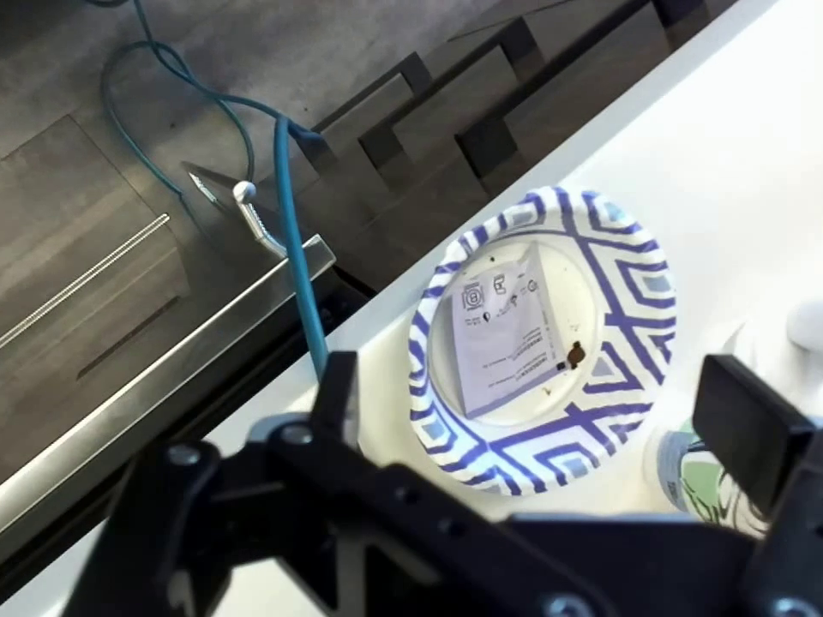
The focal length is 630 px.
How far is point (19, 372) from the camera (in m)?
0.995
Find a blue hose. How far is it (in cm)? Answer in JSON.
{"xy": [168, 56], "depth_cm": 96.5}
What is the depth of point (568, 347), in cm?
33.2
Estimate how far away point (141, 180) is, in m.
0.993
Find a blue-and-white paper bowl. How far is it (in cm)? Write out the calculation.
Pixel: (519, 459)
Opposite edges: (470, 485), (611, 203)
Span in the image = √((611 - 470)² + (485 - 203)²) = 315 px
Physical span ≈ 14.3 cm
Distance = focal length × physical span / span in the image = 630 × 14.3 / 315 = 28.6 cm
